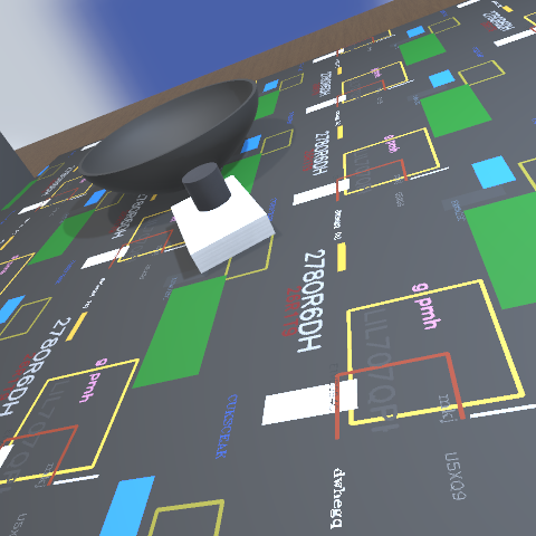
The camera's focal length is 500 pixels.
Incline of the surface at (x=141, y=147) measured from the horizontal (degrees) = 45
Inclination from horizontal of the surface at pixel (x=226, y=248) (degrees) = 90
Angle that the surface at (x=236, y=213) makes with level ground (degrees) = 0
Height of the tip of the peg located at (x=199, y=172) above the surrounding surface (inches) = 1.1
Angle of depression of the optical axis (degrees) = 31
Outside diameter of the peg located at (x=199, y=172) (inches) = 1.3
